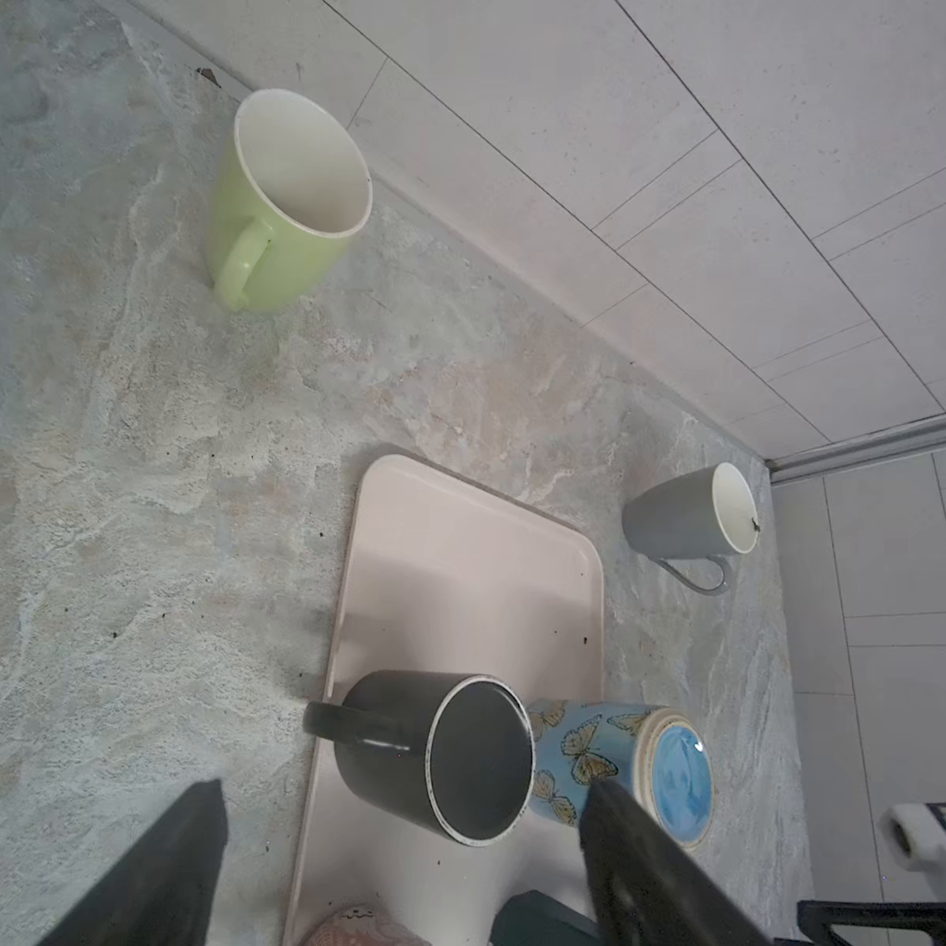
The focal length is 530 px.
The side of the image the beige tray at column 474, row 582 must move toward to reach the light green mug at column 296, row 179 is the left.
The light green mug at column 296, row 179 is the target; the vertical direction the blue mug at column 637, row 743 needs to travel in the image is up.
The light green mug at column 296, row 179 lies, in relation to the blue mug at column 637, row 743, on the left side of it in the image.
The answer for where the beige tray at column 474, row 582 is vertically in the image relative to the blue mug at column 637, row 743 is up.
